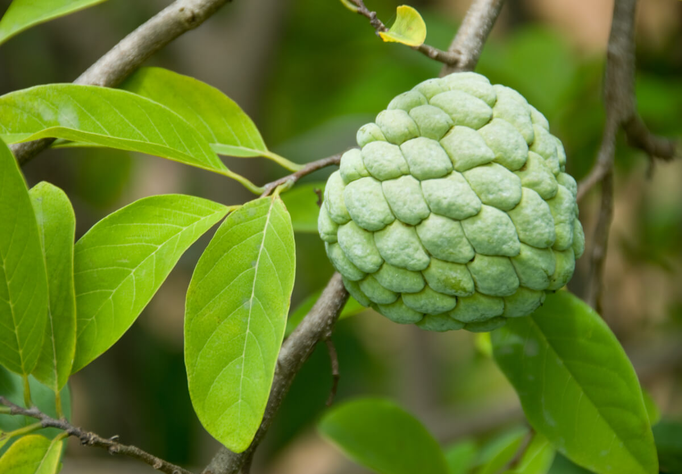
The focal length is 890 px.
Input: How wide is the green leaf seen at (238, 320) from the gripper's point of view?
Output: Approx. 0.031 m
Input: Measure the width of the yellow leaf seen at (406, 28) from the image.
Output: Approx. 0.013 m
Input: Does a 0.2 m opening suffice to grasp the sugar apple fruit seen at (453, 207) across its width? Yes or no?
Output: Yes
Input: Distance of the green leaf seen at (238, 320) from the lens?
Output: Approx. 0.287 m
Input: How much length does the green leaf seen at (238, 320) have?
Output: Approx. 0.078 m
